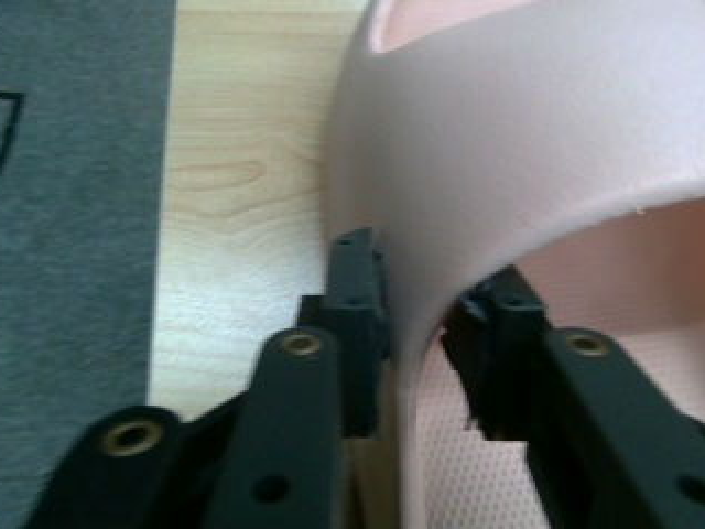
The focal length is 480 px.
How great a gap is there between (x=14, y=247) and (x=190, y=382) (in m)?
0.827

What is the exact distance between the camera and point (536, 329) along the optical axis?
3.00 inches

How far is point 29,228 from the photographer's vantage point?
2.608ft

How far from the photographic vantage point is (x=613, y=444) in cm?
5.3

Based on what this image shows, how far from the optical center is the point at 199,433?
6.5cm

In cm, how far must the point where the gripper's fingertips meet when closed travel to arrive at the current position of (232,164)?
7.2

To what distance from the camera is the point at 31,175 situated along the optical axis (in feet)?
2.695

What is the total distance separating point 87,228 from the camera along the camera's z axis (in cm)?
80.5

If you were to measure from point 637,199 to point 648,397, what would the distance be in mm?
30

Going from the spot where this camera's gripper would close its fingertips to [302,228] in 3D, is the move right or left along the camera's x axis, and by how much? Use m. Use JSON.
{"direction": "left", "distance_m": 0.028}

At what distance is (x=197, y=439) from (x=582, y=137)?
7.5cm

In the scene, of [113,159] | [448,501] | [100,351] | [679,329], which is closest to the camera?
[448,501]

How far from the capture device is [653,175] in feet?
0.234

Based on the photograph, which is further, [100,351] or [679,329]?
[100,351]

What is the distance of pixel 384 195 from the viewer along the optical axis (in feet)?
0.327

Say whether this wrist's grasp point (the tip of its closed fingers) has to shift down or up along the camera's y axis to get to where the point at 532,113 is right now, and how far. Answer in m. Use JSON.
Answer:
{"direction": "up", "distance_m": 0.028}

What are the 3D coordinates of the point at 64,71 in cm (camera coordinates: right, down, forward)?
(-53.0, -35.6, 88.8)

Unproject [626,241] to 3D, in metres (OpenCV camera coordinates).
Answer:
(0.090, -0.008, 0.155)

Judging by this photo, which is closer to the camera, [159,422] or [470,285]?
[159,422]

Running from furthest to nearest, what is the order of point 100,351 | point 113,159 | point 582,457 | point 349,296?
point 113,159, point 100,351, point 349,296, point 582,457

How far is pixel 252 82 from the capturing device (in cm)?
16.1

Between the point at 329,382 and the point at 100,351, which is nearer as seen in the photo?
the point at 329,382

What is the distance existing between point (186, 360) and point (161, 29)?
100.3 centimetres

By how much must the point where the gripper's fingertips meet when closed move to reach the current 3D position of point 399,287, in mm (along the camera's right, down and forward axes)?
(-3, 2, -20)

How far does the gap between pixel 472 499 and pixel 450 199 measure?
0.076 metres

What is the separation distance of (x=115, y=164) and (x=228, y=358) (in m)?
0.832

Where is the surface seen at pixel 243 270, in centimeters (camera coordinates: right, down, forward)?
(-3.2, 0.2, 14.1)
